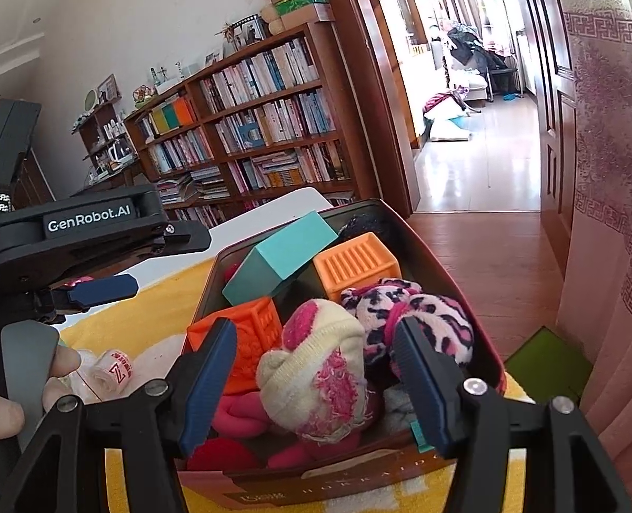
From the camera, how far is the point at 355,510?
132 millimetres

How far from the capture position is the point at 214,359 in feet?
0.30

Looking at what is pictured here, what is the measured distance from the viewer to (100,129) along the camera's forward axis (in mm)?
2164

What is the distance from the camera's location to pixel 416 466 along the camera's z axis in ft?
0.41

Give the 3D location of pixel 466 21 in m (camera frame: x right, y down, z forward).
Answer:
(2.085, -3.182, 3.193)

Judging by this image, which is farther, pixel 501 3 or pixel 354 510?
pixel 501 3

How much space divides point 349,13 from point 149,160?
174.0 cm

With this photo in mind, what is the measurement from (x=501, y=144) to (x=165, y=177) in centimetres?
267.6

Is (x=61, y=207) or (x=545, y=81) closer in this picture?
(x=61, y=207)

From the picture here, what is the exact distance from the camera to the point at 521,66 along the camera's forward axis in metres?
3.10

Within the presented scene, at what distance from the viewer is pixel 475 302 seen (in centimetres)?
110.5

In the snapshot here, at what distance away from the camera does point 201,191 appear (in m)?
2.05

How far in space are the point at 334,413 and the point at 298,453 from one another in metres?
0.06

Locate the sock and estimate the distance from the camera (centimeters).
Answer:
[315,370], 12.3 centimeters

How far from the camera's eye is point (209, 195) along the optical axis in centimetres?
201.0

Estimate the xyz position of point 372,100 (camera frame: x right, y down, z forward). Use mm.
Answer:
(269, -738, 1387)

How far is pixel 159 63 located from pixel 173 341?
2197 mm

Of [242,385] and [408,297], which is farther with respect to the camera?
[242,385]
